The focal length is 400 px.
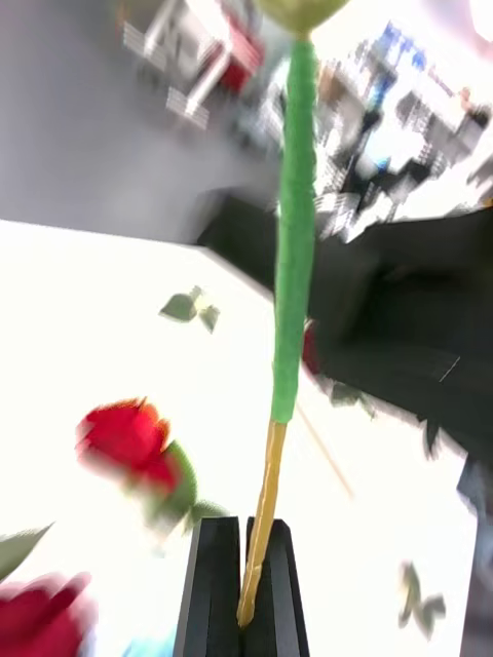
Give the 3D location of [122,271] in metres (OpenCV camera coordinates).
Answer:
(-0.165, -0.078, 0.546)

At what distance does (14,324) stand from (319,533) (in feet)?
1.388

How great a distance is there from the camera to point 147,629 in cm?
30.3

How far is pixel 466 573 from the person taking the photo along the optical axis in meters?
0.690

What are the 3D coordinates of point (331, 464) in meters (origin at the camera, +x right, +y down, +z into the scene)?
(0.131, 0.205, 0.607)

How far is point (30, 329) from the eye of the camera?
39.3 centimetres

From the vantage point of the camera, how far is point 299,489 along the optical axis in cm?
52.3

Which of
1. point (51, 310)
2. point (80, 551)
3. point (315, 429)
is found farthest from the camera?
point (315, 429)

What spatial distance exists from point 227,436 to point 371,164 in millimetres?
1965

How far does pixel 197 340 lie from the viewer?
56.7 centimetres

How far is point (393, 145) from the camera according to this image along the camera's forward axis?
6.605 feet

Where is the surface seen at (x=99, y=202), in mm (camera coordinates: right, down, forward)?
(-745, -649, 2060)

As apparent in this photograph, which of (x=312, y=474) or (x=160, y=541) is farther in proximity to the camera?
(x=312, y=474)

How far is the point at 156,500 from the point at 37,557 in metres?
0.109

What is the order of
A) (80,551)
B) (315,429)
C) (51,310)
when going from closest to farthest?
(80,551) → (51,310) → (315,429)

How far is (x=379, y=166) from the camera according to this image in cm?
203.3

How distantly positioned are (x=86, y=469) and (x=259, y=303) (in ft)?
1.595

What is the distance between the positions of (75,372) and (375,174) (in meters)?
2.028

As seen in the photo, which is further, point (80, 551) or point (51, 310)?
point (51, 310)

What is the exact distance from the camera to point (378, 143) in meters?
2.048

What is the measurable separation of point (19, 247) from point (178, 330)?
21.4 centimetres

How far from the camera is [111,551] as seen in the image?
1.050ft

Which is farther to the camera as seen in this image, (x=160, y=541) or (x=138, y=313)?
(x=138, y=313)
